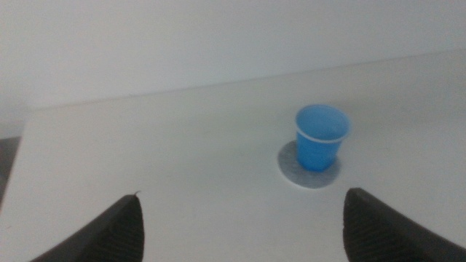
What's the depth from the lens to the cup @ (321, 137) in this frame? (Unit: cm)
That's 44 cm.

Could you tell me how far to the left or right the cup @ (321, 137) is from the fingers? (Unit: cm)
11 cm right to line up with the cup @ (321, 137).

